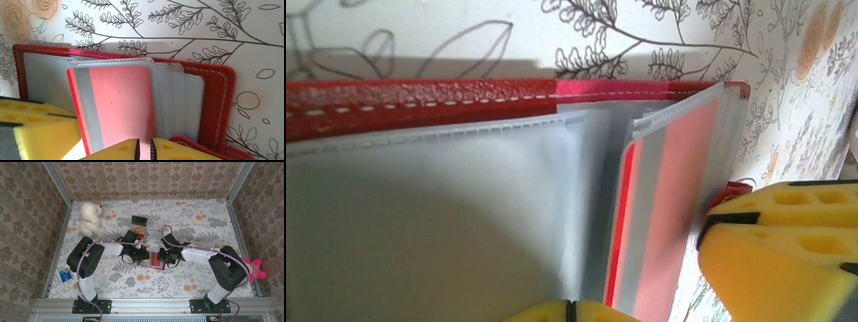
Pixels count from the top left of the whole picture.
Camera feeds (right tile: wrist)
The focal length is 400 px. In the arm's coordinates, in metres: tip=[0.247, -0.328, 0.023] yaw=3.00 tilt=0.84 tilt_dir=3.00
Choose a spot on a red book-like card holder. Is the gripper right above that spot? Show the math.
Red book-like card holder: at (384, 98)
Spot straight below the gripper: (567, 319)
Error right in the picture: about -0.030 m
Error up in the picture: about 0.058 m
Picture right, in the arm's axes = (cos(yaw), sin(yaw)) = (cos(3.00), sin(3.00)) = (-0.990, 0.141)
Picture up, in the arm's axes = (-sin(yaw), cos(yaw)) = (-0.141, -0.990)
Move = error right * picture right + error up * picture up = -0.030 * (-0.990, 0.141) + 0.058 * (-0.141, -0.990) = (0.022, -0.062) m
Goal = tip + move = (0.247, -0.328) + (0.022, -0.062) = (0.269, -0.390) m
Length of the move = sqrt(0.022^2 + (-0.062)^2) = 0.066 m
Lined up (within 0.02 m)? 0.066 >= 0.02, so no
